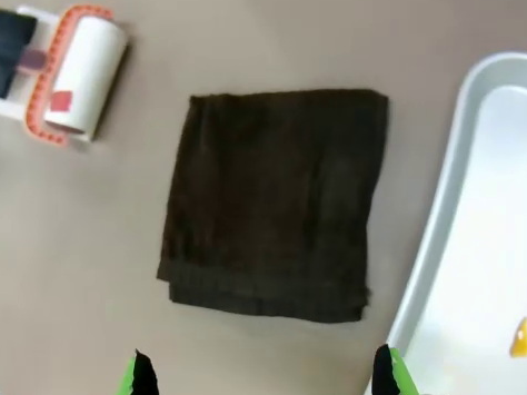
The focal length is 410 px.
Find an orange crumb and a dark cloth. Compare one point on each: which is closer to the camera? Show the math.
Orange crumb: pixel (523, 338), depth ~ 22.5 cm
Dark cloth: pixel (276, 199), depth ~ 28.8 cm
Compare the depths: 22.5 < 28.8
Closer to the camera: orange crumb
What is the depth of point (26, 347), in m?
0.393
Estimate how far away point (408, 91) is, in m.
0.263
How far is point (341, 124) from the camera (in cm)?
27.3
